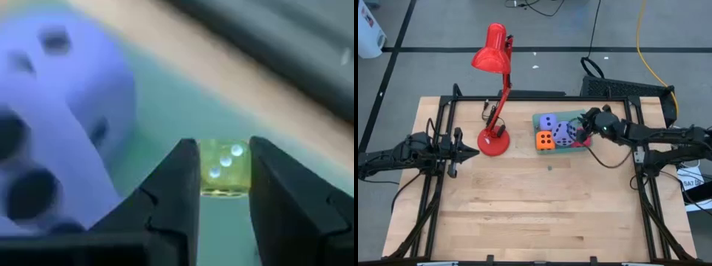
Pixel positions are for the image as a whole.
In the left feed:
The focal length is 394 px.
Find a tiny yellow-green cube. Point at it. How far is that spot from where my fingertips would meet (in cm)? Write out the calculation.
Where the fingertips would meet: pixel (222, 156), depth ≈ 10.9 cm
Tiny yellow-green cube: pixel (220, 166), depth ≈ 10.1 cm
Forward = object depth − fingertip depth = 10.1 − 10.9 = -0.8 cm
Right of the fingertips ≈ -0.1 cm
Down from the fingertips ≈ 0.1 cm
Total distance = √(forward² + right² + down²) = √((-0.8)² + (-0.1)² + 0.1²) = 0.8 cm
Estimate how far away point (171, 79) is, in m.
0.33
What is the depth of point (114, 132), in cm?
25.2
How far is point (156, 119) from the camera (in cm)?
30.1
